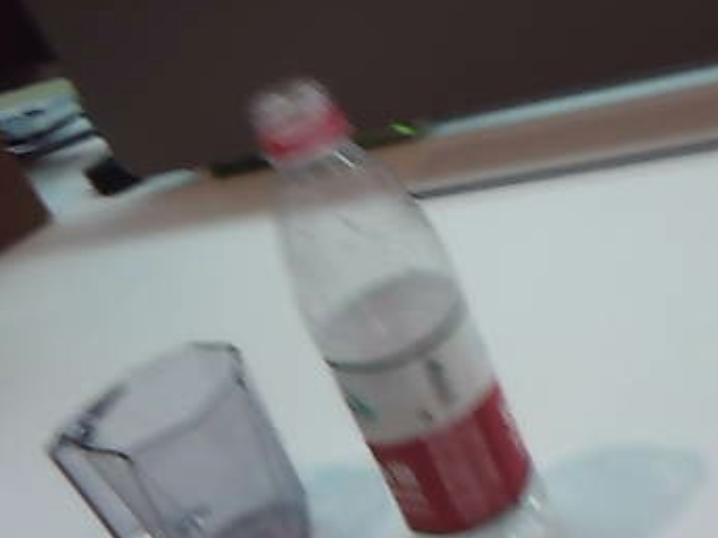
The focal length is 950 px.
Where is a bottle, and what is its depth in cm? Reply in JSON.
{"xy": [383, 301], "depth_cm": 36.0}
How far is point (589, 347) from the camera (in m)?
0.56
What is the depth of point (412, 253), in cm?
36.7
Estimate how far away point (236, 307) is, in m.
0.77
